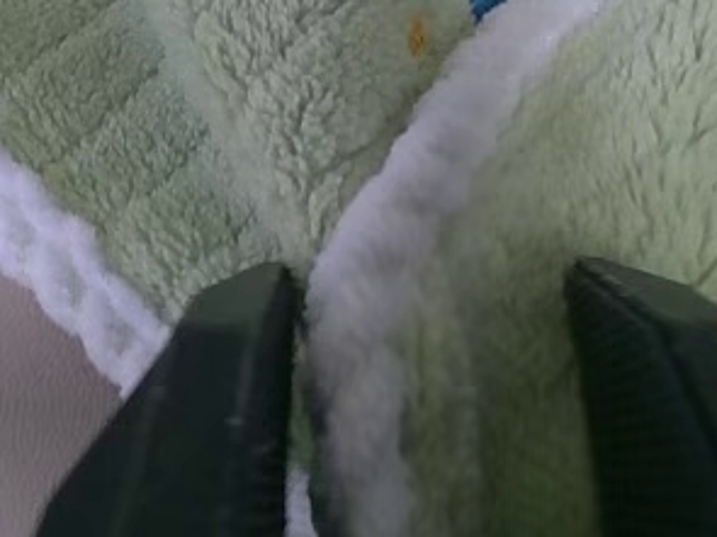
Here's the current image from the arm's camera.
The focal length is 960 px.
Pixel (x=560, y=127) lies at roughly 99 millimetres from the camera.
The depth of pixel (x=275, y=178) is 106 millimetres.
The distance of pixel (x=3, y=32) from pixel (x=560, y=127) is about 71 millimetres.
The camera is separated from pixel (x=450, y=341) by 91 millimetres.
